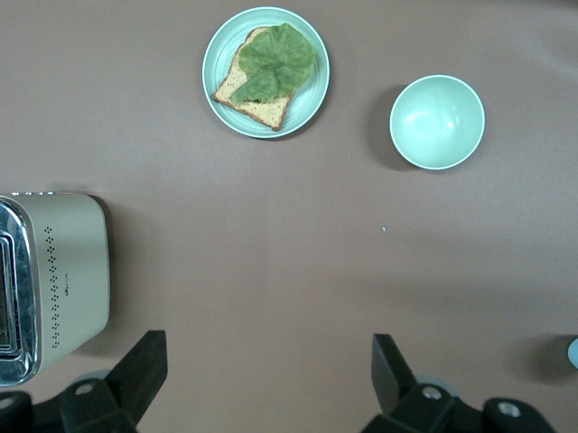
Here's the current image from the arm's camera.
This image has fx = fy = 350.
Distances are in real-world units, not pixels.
Euclidean pixel (533, 320)–pixel (64, 87): 87.6 centimetres
Euclidean pixel (480, 216)–pixel (320, 307): 30.1 centimetres
Euclidean pixel (322, 265)–pixel (138, 240): 32.0 centimetres
pixel (138, 240) range from camera: 60.3 centimetres
pixel (320, 307) distance to camera: 59.5 centimetres
pixel (322, 265) observed depth: 58.8 centimetres
